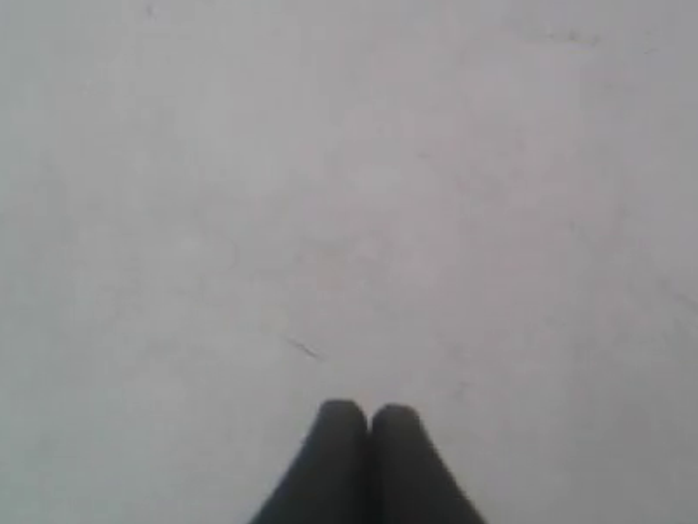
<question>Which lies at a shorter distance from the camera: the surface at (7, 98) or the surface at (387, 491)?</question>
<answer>surface at (387, 491)</answer>
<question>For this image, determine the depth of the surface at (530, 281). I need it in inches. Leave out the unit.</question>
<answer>7.8</answer>
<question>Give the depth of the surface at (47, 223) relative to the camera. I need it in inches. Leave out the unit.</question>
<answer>7.9</answer>
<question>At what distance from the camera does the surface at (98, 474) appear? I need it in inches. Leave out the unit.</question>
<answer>7.7</answer>
